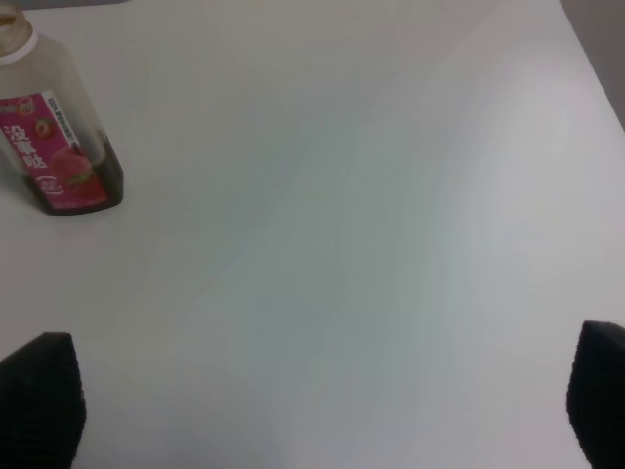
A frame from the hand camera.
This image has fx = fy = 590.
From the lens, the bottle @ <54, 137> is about 35 cm away.
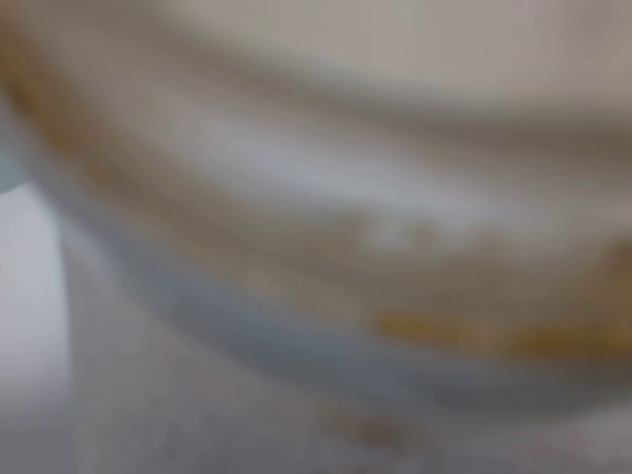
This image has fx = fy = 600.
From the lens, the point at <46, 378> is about 16 cm away.
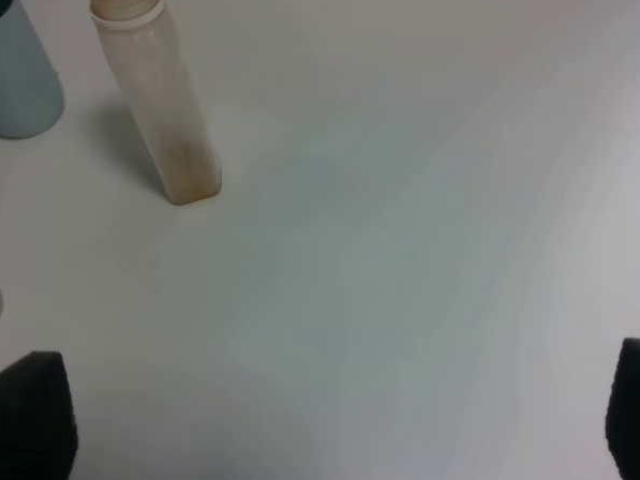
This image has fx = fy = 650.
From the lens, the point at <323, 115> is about 48 cm away.
